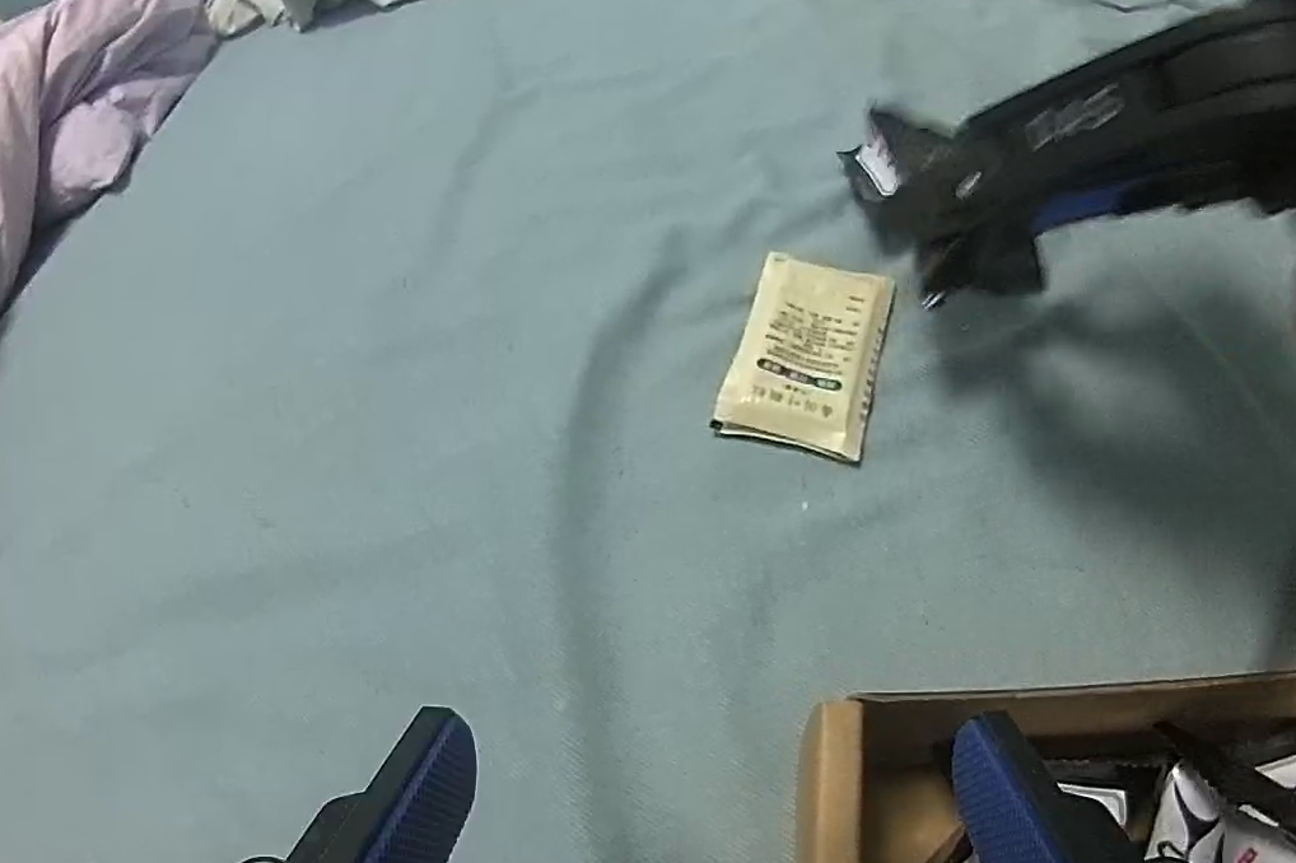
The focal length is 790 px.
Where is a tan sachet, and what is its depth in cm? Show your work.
Position in the image: (798, 383)
Edges: (741, 341), (876, 371)
Apparent size = √((876 − 741)² + (371 − 341)²) = 138 px
Physical size ≈ 4.5 cm
Depth = focal length × physical size ÷ apparent size = 790 × 4.5 ÷ 138 = 25.8 cm
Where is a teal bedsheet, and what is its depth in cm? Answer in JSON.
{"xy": [331, 435], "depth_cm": 27.0}
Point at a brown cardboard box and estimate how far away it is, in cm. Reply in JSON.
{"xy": [854, 854], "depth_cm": 11.6}
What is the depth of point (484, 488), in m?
0.248
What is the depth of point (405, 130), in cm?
37.3
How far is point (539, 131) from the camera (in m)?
0.349
